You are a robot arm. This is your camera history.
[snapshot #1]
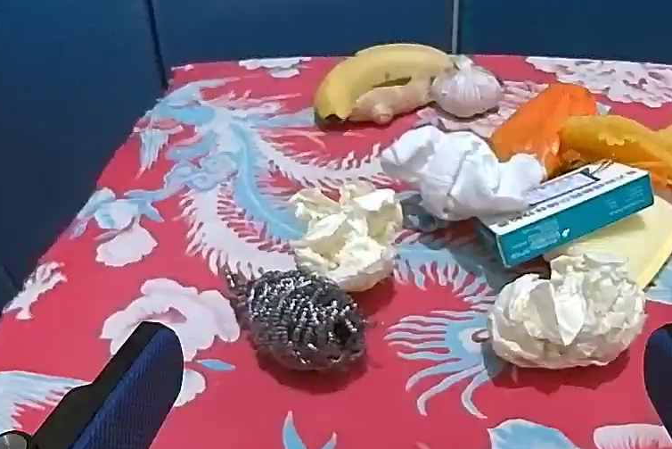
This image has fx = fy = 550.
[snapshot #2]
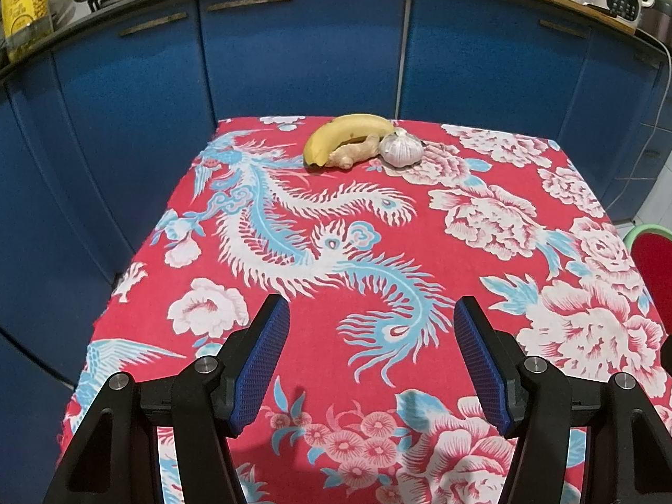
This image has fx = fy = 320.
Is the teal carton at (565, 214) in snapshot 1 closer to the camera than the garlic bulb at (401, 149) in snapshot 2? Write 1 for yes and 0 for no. 1
